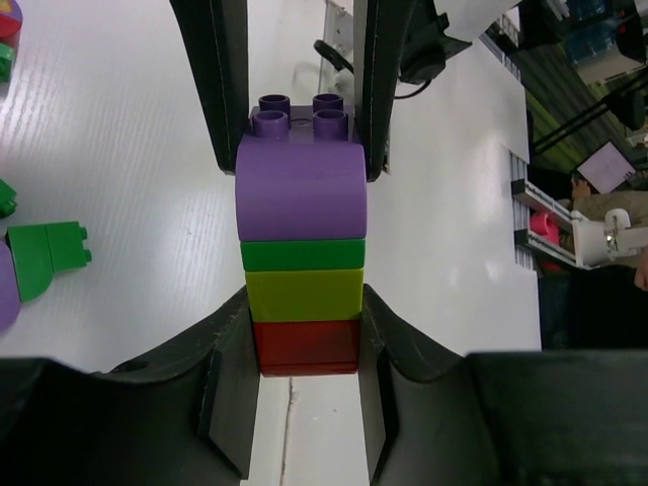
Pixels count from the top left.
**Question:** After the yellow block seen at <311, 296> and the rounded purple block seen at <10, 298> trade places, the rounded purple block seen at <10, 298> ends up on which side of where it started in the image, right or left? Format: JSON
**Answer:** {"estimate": "right"}

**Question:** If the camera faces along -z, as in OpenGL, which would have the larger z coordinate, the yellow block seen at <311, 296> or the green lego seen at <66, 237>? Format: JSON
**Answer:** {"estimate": "the yellow block"}

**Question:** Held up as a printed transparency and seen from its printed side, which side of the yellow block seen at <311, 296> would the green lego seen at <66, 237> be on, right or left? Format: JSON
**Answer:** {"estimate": "left"}

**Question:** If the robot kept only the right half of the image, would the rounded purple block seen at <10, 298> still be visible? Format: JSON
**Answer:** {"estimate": "no"}

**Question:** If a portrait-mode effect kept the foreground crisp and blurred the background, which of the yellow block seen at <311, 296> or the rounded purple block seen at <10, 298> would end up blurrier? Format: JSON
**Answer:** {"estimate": "the rounded purple block"}

